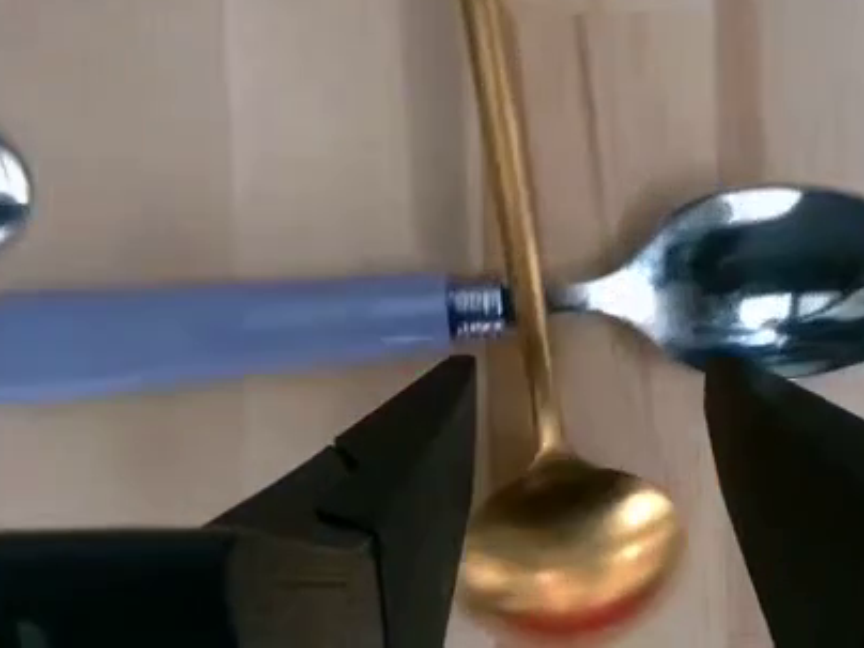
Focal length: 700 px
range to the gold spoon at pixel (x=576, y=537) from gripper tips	2.6 centimeters
